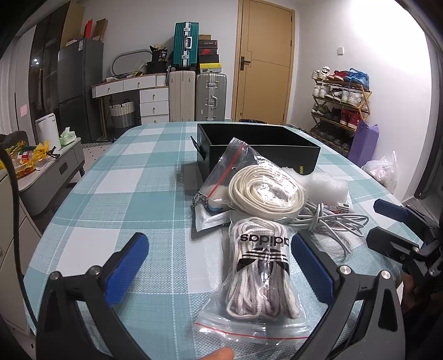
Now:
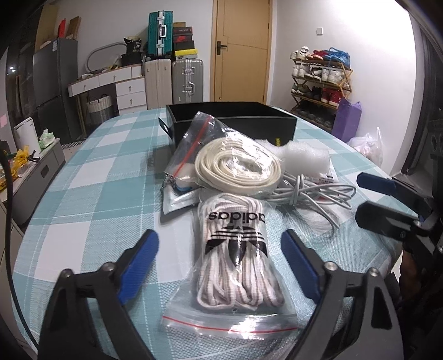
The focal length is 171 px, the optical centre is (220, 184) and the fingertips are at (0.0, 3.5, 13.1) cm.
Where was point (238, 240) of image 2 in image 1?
[267, 260]
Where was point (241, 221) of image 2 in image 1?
[269, 244]
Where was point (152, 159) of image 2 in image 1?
[181, 175]
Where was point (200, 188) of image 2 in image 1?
[230, 210]
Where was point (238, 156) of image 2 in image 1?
[268, 184]
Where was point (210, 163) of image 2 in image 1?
[243, 188]
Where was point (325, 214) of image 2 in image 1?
[339, 240]
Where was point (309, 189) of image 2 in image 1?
[327, 217]
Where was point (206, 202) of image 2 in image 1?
[236, 224]
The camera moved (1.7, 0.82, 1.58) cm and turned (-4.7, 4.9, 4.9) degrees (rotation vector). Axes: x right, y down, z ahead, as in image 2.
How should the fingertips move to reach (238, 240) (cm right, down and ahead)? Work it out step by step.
Same point in image 1: (267, 260)
Lens distortion: too large to triangulate
Depth by eye: about 10.6 cm
Right of the camera: about 1.2 cm
Down from the camera: about 3.6 cm
Offset = (right, down, depth) - fingertips = (1.2, 3.6, 10.6) - (0.0, 3.5, 13.1) = (1.2, 0.1, -2.5) cm
Between the fingers? yes
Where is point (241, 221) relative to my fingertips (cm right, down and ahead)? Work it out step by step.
Same point in image 1: (269, 244)
Lens distortion: too large to triangulate
Depth by eye: about 11.9 cm
Right of the camera = (x - centre x) * depth / focal length = (241 - 220) * 11.9 / 171 = 1.5 cm
Down from the camera = (y - centre y) * depth / focal length = (221 - 184) * 11.9 / 171 = 2.6 cm
Offset = (right, down, depth) - fingertips = (1.5, 2.6, 11.9) - (0.0, 3.5, 13.1) = (1.5, -0.9, -1.2) cm
Between the fingers? maybe
